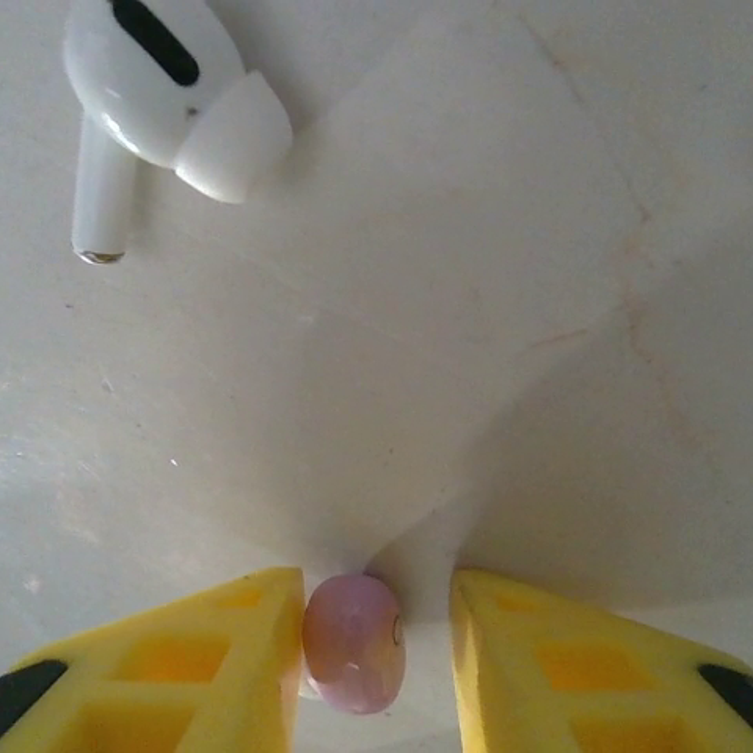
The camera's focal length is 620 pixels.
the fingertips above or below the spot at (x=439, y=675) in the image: above
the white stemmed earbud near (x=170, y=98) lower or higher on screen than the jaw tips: higher
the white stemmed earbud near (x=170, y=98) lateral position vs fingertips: 2 cm to the left
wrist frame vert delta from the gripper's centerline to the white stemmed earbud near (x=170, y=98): 7 cm up
